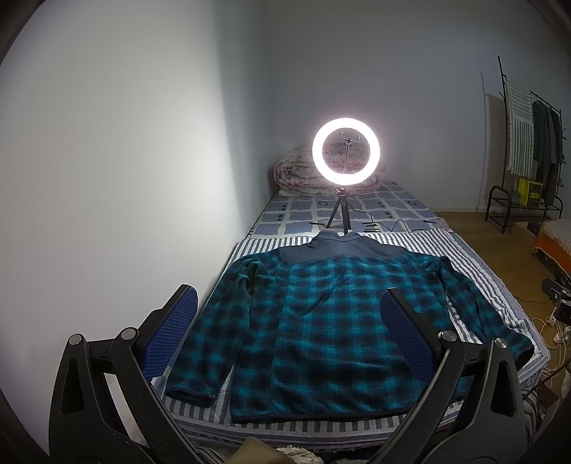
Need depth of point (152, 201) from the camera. 15.7 inches
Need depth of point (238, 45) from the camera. 29.9 inches
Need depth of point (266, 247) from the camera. 33.2 inches
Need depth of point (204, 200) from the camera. 25.0 inches
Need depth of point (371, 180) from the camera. 54.5 inches
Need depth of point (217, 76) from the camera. 24.7 inches
